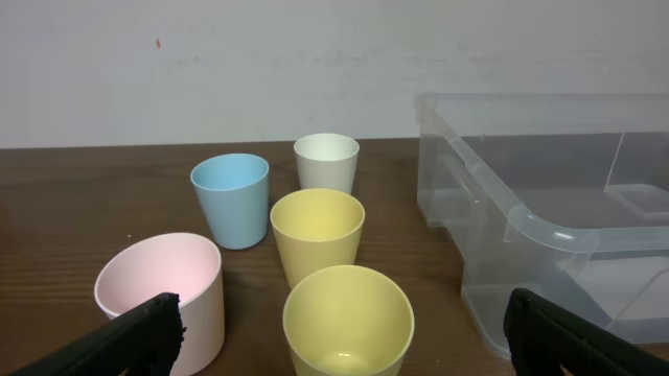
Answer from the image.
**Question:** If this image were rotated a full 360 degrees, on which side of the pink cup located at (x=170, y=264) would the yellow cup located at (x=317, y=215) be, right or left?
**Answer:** right

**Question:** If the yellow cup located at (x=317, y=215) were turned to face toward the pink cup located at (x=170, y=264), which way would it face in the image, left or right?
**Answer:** left

